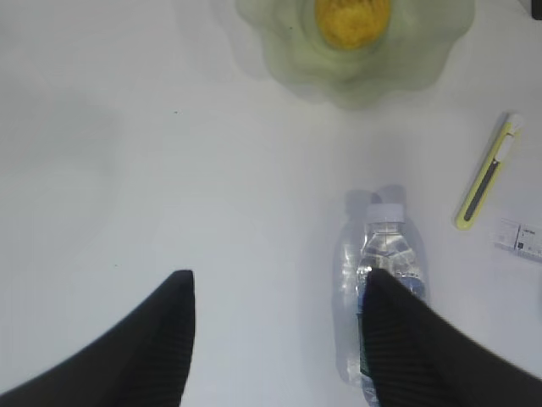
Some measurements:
The distance of the bottle at (385, 255) from pixel (182, 212) is about 19.9 centimetres.
When the bottle at (385, 255) and pixel (168, 366) are compared by distance to the camera, the closer is pixel (168, 366).
The depth at pixel (168, 251) is 41.1 centimetres.
The distance between the lens and pixel (500, 182) is 42.1 centimetres.
As for pixel (171, 294) and pixel (182, 212), the farther away is pixel (182, 212).
Seen from the camera, pixel (254, 309) lies at a depth of 40.6 centimetres.
Judging by eye, pixel (420, 223) is 41.6 centimetres from the camera.
A straight line from pixel (171, 294) to pixel (168, 366) would be 1.6 centimetres long.
